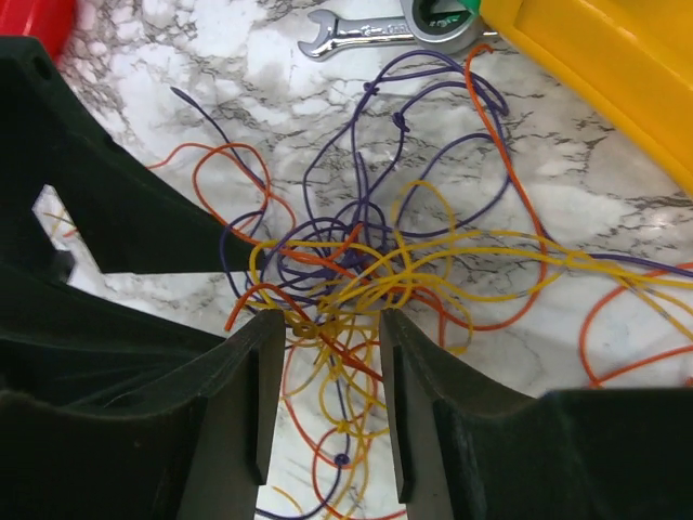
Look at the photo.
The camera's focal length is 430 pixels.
**Question:** Euclidean distance, fingertips → the yellow bin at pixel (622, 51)? Answer in millimeters. Tell me briefly.
**Answer:** The yellow bin lies roughly 118 millimeters from the fingertips.

